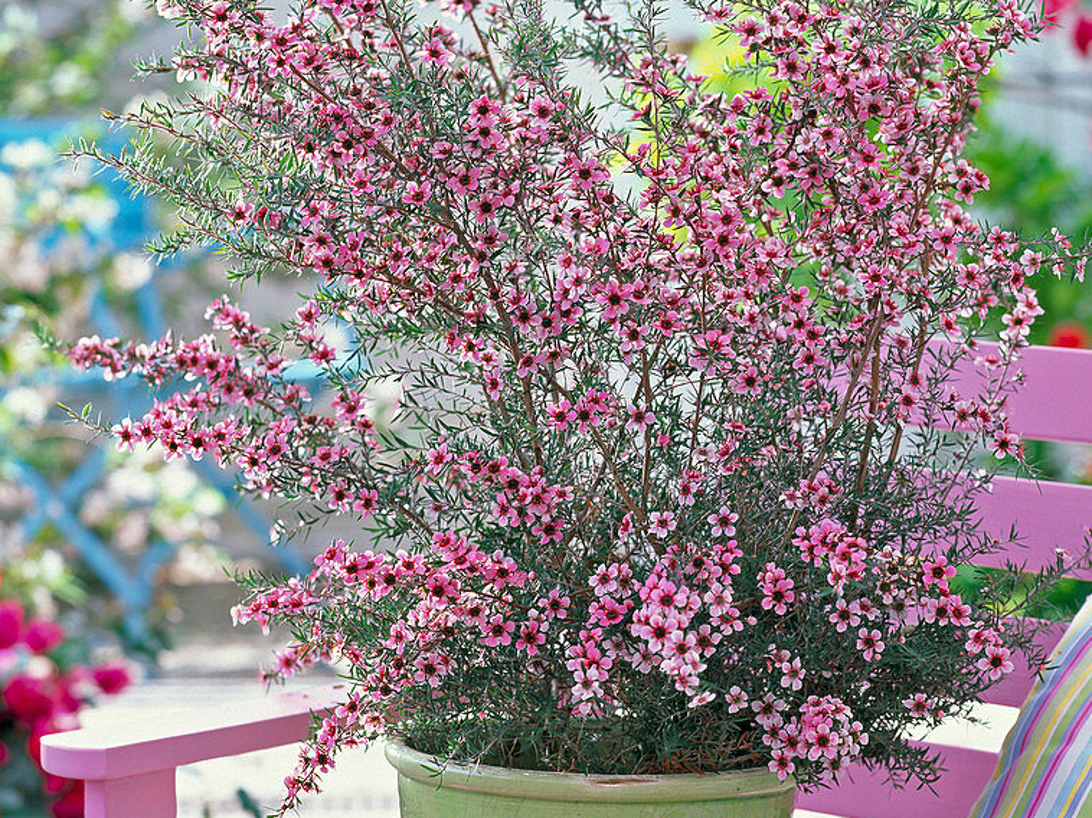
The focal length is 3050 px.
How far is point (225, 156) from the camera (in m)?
1.969
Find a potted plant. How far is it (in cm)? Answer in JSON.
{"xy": [588, 359], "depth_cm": 194.3}
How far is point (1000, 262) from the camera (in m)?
1.911
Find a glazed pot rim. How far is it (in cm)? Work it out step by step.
Position in the image: (578, 781)
Edge pixels: (385, 756), (791, 791)
Size in the image = sqrt((791 - 385)^2 + (791 - 756)^2) = 408 px
Real size ≈ 25.3 cm
Distance = focal length * real size / size in the image = 3050 * 25.3 / 408 = 189.1 cm
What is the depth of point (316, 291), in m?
1.973
